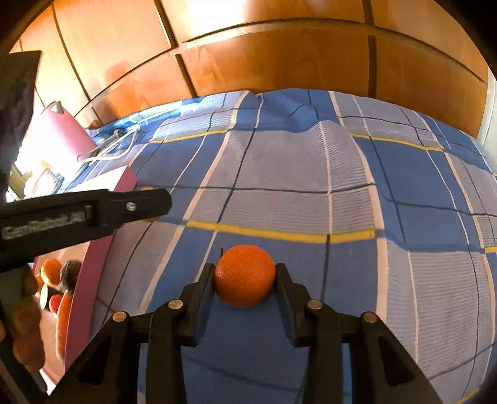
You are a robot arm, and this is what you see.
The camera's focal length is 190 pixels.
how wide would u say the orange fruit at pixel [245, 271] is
About 3.4 centimetres across.
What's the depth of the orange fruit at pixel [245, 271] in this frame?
10.0 centimetres or so.
